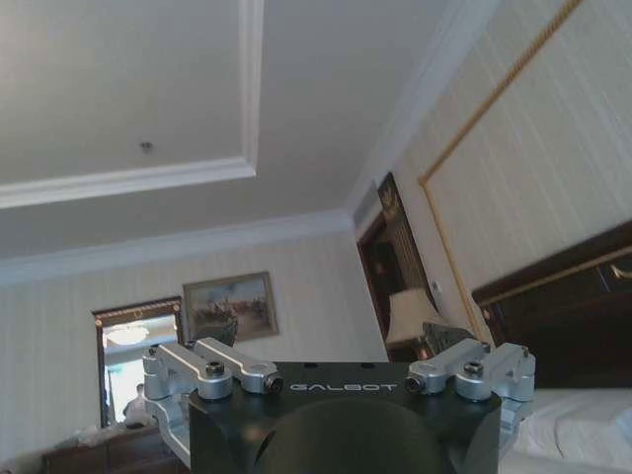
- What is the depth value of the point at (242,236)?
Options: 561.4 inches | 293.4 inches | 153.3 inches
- 153.3 inches
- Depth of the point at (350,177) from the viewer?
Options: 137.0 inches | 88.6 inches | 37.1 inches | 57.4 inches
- 137.0 inches
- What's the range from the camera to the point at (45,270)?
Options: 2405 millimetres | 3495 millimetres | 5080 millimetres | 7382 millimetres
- 3495 millimetres
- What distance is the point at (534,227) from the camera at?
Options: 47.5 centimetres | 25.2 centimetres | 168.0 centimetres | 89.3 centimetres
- 168.0 centimetres
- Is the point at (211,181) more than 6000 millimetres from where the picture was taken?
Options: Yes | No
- No
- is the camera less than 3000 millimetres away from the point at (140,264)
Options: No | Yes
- No
